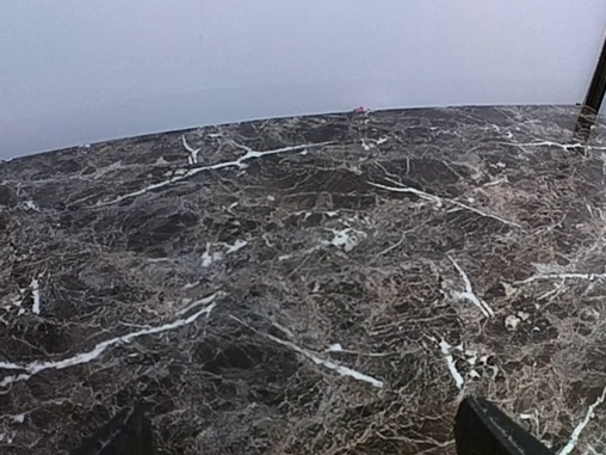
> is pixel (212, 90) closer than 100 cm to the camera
yes
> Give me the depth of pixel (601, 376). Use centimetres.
24.6 cm
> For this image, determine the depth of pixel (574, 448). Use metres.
0.206 m
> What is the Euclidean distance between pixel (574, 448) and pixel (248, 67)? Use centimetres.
53.2 cm
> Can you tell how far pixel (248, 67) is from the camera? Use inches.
19.9 in
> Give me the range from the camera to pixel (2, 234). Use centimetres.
33.1 cm
